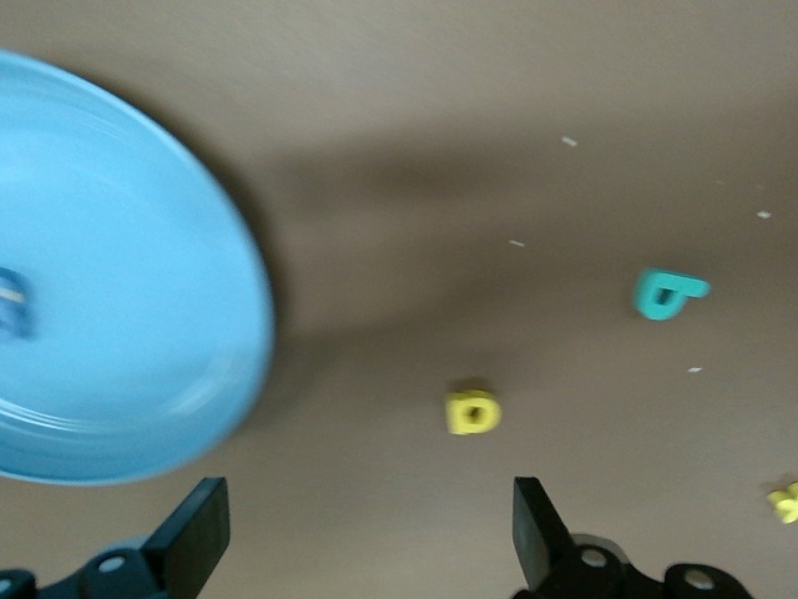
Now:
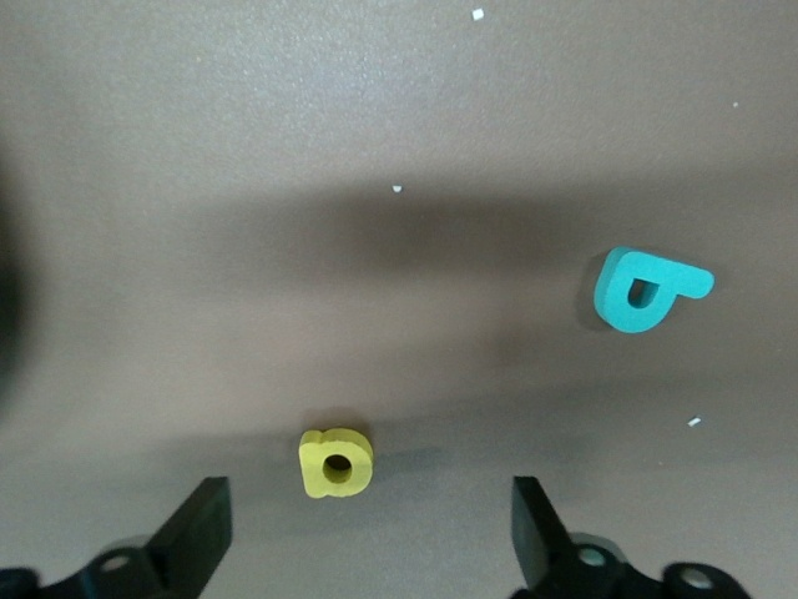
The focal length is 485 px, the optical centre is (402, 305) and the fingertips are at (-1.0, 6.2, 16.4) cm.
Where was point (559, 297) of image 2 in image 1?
[611, 298]
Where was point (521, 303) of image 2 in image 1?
[588, 304]
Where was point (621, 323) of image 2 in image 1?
[650, 314]
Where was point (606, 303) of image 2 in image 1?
[641, 303]
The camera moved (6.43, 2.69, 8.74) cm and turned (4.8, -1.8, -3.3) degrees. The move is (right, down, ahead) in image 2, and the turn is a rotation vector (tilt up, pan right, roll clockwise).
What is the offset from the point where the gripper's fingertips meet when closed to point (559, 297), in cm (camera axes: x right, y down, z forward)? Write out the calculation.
Match in image 1: (611, 298)
Lens distortion: small
With the camera's turn undone = (611, 298) rotated by (-4.8, 1.8, 3.3) degrees = (629, 352)
Shift in x = 629 - 559 = 70 px
Pixels from centre = 629 - 402 = 227 px
Depth = (focal length * move right - pixels from centre * move ahead) / shift = (485 * 6.43 - 227 * 8.74) / 70 = (3118.55 - 1983.98) / 70 = 1134.57 / 70 = 16.2 cm
Right of the camera = (x - centre x) * depth / focal length = (559 - 402) * 16.2 / 485 = 5.2 cm
Down from the camera = (y - centre y) * depth / focal length = (297 - 305) * 16.2 / 485 = -0.3 cm
Offset = (right, down, depth) - fingertips = (5.2, -0.3, 16.2) - (-1.0, 6.2, 16.4) = (6.2, -6.5, -0.2) cm
Is that point where the fingertips would close? no
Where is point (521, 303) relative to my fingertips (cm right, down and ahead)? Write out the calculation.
Match in image 1: (588, 304)
Lens distortion: small
With the camera's turn undone = (588, 304) rotated by (-4.8, 1.8, 3.3) degrees = (605, 356)
Shift in x = 605 - 521 = 84 px
Pixels from centre = 605 - 402 = 203 px
Depth = (focal length * move right - pixels from centre * move ahead) / shift = (485 * 6.43 - 203 * 8.74) / 84 = (3118.55 - 1774.22) / 84 = 1344.33 / 84 = 16.0 cm
Right of the camera = (x - centre x) * depth / focal length = (521 - 402) * 16.0 / 485 = 3.9 cm
Down from the camera = (y - centre y) * depth / focal length = (303 - 305) * 16.0 / 485 = -0.1 cm
Offset = (right, down, depth) - fingertips = (3.9, -0.1, 16.0) - (-1.0, 6.2, 16.4) = (4.9, -6.3, -0.4) cm
Is that point where the fingertips would close? no
